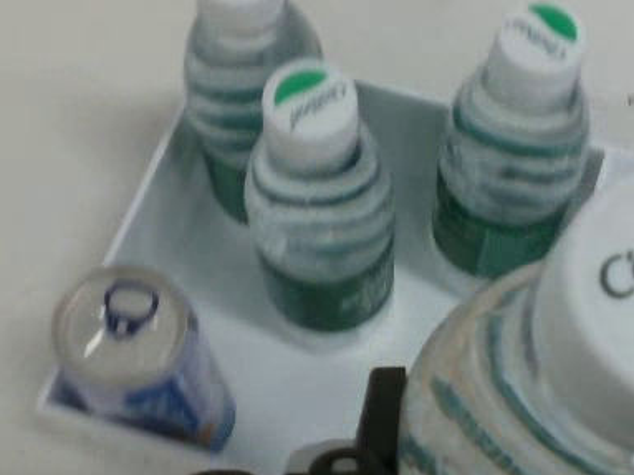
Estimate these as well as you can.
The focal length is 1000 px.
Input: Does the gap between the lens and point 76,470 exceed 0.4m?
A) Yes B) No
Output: A
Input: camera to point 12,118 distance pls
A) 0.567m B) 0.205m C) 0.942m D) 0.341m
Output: A
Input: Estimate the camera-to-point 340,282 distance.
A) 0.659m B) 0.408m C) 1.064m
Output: B
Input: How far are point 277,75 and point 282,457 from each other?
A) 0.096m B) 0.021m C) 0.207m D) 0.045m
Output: C
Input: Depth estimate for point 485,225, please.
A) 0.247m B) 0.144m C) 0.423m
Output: C
